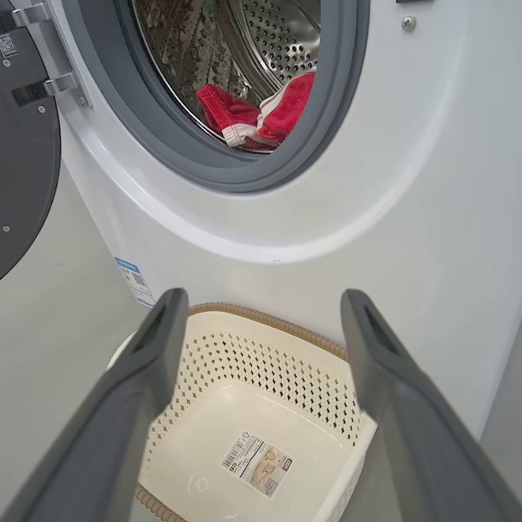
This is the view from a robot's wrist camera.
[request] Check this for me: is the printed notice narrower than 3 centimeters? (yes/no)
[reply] No
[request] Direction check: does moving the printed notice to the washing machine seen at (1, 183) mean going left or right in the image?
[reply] Left
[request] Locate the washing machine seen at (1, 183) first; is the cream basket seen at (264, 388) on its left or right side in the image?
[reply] Right
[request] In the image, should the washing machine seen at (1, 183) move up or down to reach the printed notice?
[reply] Down
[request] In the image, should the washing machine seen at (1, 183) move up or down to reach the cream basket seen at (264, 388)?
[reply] Down
